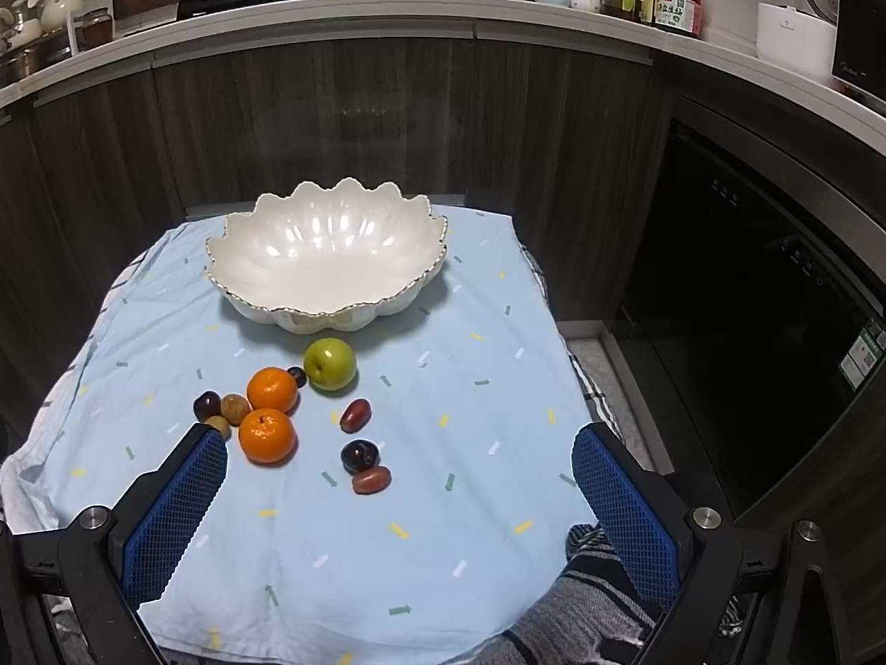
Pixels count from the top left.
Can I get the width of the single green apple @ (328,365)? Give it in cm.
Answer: About 4.9 centimetres.
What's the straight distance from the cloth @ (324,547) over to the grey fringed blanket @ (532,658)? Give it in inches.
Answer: About 6.5 inches.
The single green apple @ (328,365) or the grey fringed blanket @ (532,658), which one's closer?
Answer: The grey fringed blanket.
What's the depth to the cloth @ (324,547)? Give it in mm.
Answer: About 270 millimetres.
